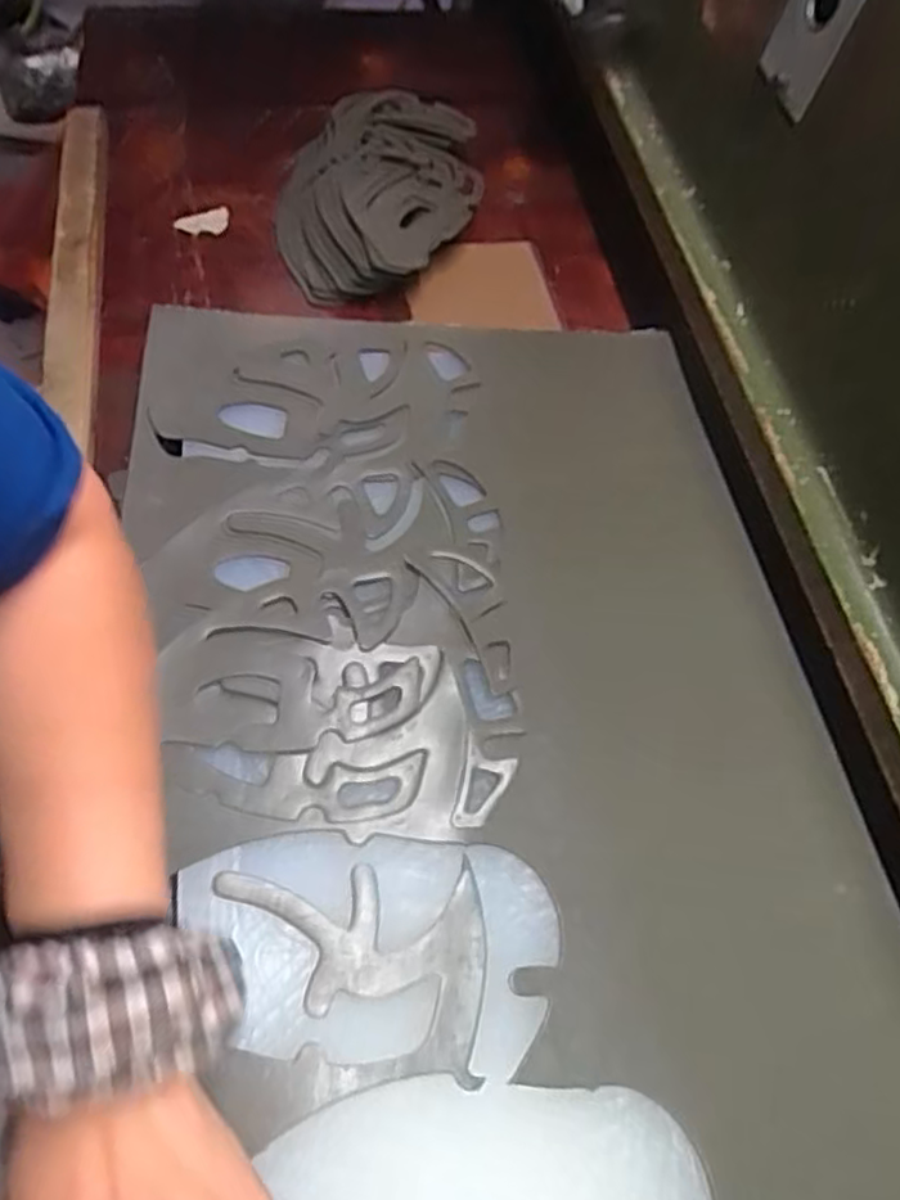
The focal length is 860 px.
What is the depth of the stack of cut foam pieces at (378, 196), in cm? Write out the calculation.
Edges: (374, 91), (374, 297)
Physical span ≈ 16.9 cm
Span in pixels = 297 − 91 = 206 px
Depth = focal length × physical span ÷ span in pixels = 860 × 16.9 ÷ 206 = 70.6 cm
